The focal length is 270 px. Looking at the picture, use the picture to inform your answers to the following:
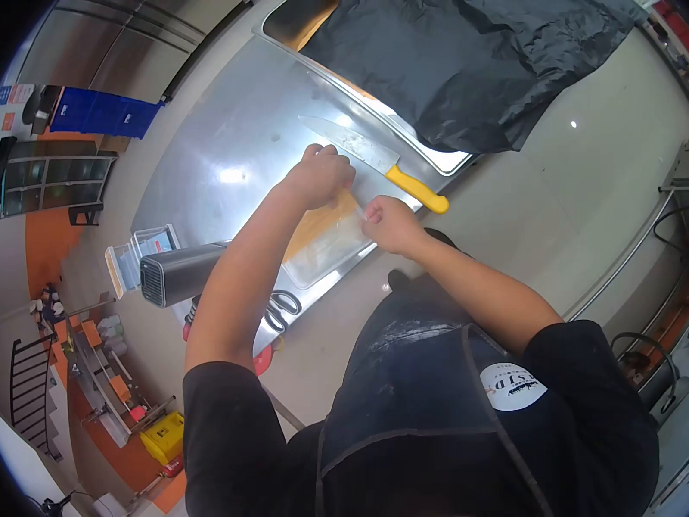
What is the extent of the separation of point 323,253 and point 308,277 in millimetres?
58

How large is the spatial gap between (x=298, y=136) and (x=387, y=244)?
0.343 meters

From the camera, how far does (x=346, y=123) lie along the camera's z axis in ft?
1.676

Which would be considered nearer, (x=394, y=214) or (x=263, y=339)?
(x=394, y=214)

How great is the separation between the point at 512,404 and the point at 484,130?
0.335m

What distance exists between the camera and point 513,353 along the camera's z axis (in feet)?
0.986

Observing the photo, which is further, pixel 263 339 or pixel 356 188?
pixel 263 339

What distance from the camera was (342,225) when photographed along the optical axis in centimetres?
48.8

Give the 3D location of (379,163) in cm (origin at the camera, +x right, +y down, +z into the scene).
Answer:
(6.7, -18.8, 50.1)

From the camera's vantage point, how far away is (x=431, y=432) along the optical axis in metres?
0.167

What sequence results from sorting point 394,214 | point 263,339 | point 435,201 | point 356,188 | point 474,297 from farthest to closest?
point 263,339 → point 356,188 → point 435,201 → point 394,214 → point 474,297

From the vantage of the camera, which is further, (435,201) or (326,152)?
(435,201)

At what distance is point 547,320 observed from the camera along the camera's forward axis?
0.274 meters

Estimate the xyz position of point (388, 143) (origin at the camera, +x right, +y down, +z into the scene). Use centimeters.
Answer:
(8.5, -23.2, 49.4)

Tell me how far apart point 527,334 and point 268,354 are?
1.184 m

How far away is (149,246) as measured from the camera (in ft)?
2.175

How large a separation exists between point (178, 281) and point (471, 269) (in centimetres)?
62.0

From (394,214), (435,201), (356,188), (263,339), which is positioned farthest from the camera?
(263,339)

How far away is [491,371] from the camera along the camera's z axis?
22.3 cm

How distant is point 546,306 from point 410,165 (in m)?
0.353

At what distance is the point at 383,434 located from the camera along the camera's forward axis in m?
0.173

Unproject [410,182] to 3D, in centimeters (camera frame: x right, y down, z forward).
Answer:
(12.4, -14.6, 48.2)

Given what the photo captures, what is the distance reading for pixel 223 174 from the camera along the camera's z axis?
0.621 m
